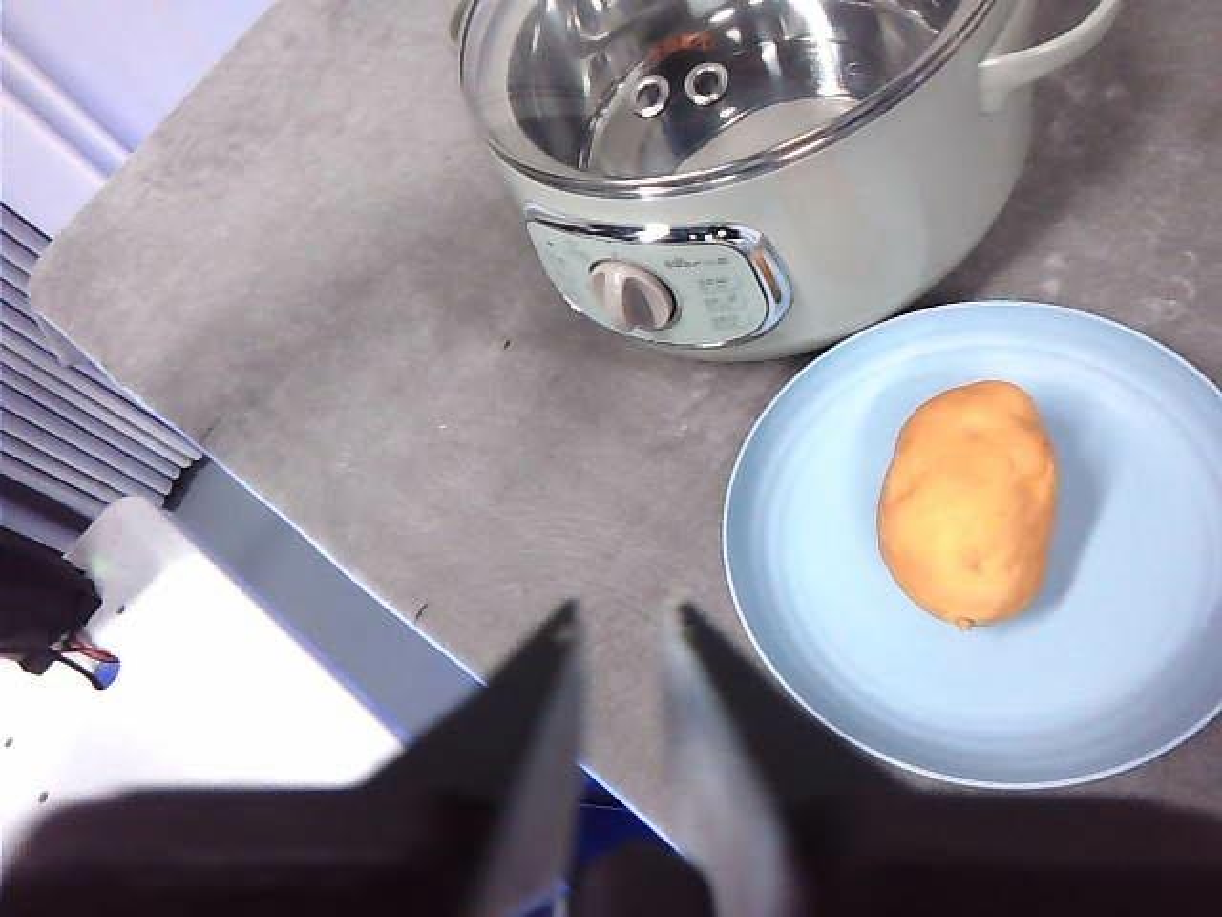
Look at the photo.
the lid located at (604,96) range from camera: 459mm
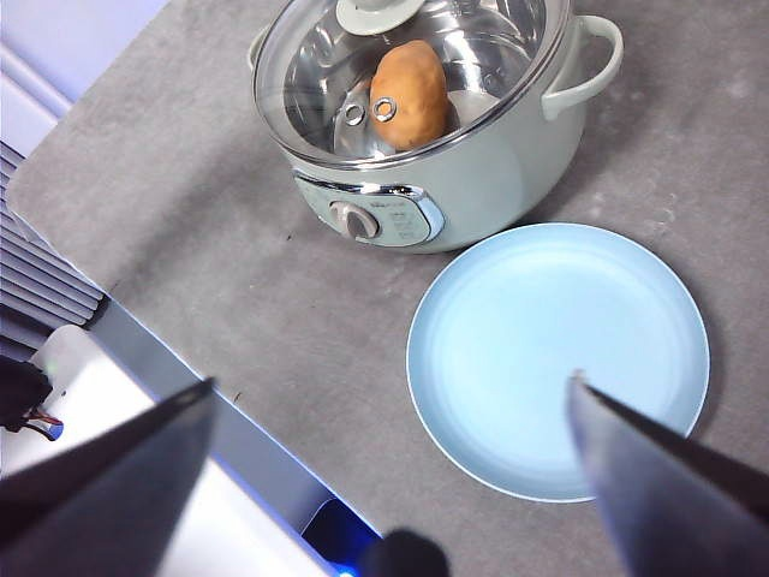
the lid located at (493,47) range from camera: 469mm
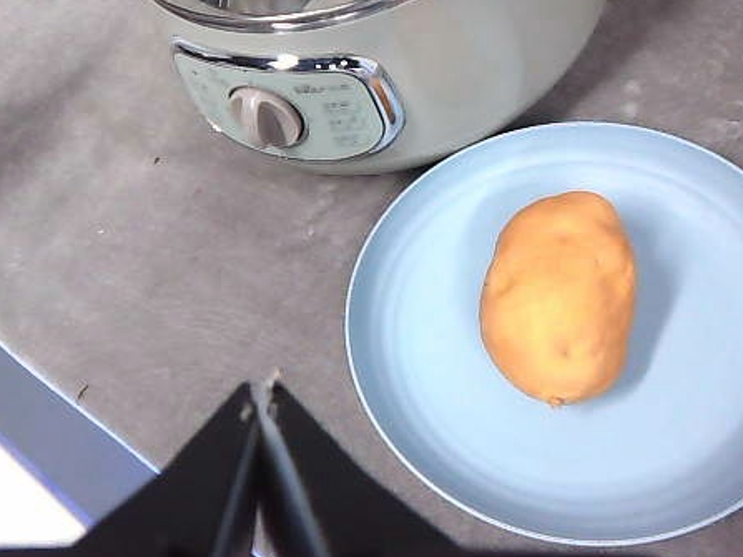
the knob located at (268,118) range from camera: 363mm
